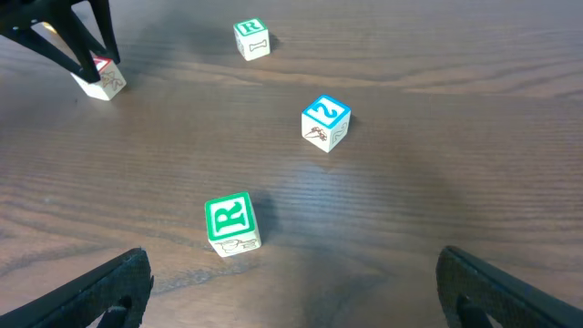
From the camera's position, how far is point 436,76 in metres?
0.30

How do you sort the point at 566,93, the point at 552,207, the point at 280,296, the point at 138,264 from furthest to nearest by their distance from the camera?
1. the point at 566,93
2. the point at 552,207
3. the point at 280,296
4. the point at 138,264

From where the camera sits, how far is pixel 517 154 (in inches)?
9.59

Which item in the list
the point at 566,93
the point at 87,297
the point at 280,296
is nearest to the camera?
the point at 87,297

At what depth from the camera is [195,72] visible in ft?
1.07

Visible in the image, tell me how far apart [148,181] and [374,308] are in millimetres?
196

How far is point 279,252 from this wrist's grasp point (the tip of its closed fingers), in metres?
0.12

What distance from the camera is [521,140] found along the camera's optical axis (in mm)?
251

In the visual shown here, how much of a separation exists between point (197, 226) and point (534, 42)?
1.328 ft

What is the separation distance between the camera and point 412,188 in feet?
0.75

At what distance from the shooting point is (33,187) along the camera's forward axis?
0.810ft

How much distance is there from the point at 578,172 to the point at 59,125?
18.09 inches

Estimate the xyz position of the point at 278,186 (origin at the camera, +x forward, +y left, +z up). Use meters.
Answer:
(0.237, 0.008, -0.019)

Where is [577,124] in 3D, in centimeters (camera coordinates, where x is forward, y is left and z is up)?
(25.9, -25.6, 3.4)

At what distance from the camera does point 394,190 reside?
0.23 metres

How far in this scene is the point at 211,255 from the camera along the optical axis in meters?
0.21

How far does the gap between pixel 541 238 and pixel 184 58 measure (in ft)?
1.21

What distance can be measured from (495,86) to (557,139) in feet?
0.24

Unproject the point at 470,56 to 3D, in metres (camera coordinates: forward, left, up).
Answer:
(0.320, -0.199, 0.117)

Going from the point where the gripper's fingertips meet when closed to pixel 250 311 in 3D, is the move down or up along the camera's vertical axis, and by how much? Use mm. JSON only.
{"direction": "down", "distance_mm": 59}

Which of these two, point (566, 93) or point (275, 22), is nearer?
point (566, 93)

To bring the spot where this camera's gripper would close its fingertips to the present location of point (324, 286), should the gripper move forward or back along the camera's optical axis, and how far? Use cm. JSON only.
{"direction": "forward", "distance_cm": 9.7}

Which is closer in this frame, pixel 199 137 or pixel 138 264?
pixel 138 264

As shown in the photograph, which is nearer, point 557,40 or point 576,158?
point 576,158

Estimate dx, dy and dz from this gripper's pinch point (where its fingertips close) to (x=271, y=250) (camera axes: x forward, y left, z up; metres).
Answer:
(0.112, 0.012, -0.026)

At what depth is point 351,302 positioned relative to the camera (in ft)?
0.61

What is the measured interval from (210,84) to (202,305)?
0.22 meters
